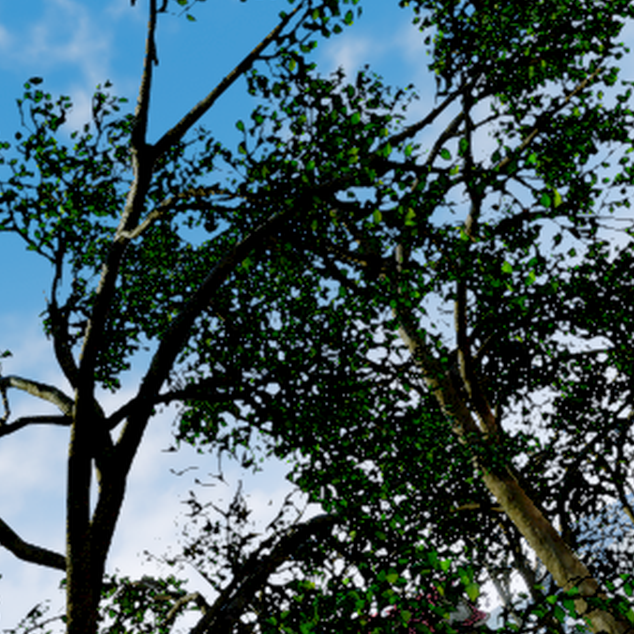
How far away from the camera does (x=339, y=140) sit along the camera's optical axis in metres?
5.68

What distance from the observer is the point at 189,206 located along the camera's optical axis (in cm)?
607

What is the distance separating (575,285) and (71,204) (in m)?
21.6

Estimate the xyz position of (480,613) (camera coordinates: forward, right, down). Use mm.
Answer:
(47401, 10669, 18920)

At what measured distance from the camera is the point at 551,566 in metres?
22.2

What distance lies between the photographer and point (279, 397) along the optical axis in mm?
8176

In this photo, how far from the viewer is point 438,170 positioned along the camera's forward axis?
9284 millimetres

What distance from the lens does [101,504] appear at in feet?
25.2

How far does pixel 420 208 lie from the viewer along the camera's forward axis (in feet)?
19.9

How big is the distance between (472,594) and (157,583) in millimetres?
6104

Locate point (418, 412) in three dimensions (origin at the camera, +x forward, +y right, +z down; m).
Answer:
(9.52, 1.38, 1.22)

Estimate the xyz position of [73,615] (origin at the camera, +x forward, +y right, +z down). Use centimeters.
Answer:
(702, -237, 284)

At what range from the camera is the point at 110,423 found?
7.41 m

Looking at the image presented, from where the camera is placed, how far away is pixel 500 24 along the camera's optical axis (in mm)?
9127
